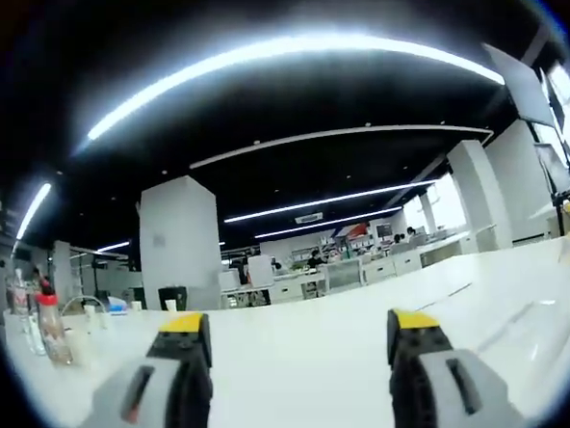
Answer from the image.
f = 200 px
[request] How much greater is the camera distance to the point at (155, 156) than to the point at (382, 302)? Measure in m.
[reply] Roughly 1.84 meters
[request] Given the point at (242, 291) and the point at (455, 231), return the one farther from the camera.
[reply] The point at (455, 231)
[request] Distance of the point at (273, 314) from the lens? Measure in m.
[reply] Roughly 0.82 meters
